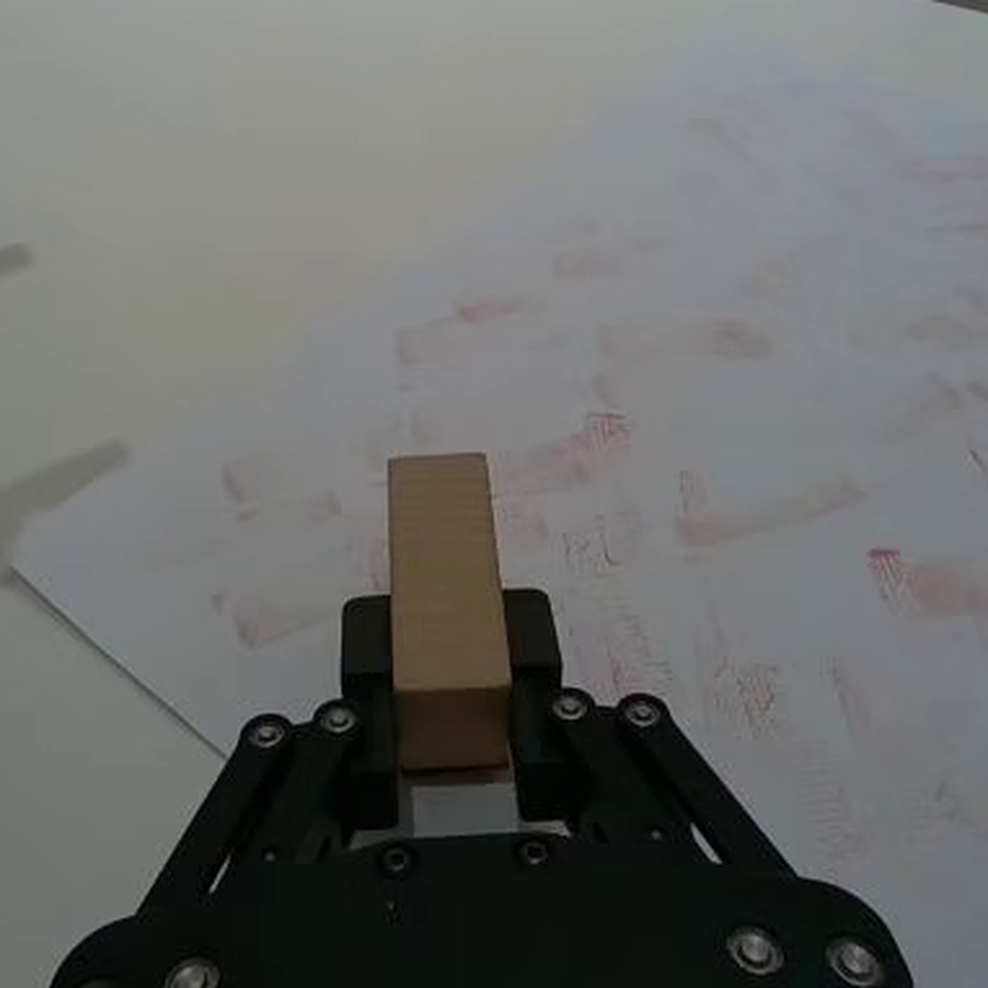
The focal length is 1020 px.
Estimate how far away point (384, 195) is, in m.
0.293
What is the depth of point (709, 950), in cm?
9.8
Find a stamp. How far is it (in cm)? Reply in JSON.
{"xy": [440, 572], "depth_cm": 16.9}
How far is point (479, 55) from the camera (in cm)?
34.6
